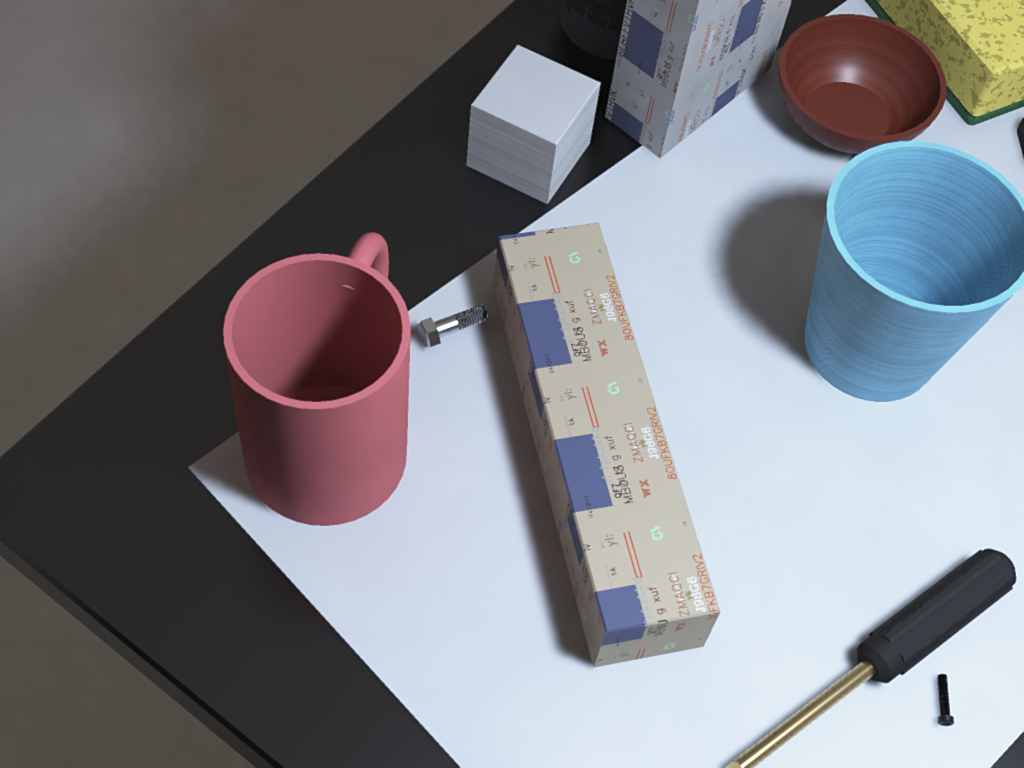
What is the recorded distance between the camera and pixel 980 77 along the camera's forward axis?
2.424 feet

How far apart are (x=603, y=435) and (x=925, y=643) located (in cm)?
15.2

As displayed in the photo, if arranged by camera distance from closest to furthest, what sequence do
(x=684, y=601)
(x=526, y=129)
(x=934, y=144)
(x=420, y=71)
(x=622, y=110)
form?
(x=684, y=601) < (x=934, y=144) < (x=526, y=129) < (x=622, y=110) < (x=420, y=71)

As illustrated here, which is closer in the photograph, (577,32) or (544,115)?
(544,115)

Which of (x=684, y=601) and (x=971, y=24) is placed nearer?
(x=684, y=601)

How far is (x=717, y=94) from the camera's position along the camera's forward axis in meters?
0.74

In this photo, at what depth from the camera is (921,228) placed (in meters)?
0.66

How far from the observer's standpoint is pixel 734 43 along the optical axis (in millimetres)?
710

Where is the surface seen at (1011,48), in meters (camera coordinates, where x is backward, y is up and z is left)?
(-0.737, 0.166, -0.246)

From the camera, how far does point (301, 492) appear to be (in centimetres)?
59.5

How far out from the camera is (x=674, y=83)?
0.69 metres

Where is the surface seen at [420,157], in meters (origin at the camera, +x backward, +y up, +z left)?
(-0.727, 0.110, 0.045)

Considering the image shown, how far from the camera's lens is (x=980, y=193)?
0.64 metres

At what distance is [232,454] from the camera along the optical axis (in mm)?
634

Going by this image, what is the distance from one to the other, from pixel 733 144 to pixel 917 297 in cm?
12.4

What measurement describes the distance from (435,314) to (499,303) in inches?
1.16

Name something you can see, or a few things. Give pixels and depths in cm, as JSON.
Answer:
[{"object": "box", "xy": [602, 448], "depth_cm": 60.5}, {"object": "cube", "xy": [531, 123], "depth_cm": 68.5}]

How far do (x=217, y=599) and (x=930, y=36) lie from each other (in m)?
0.46
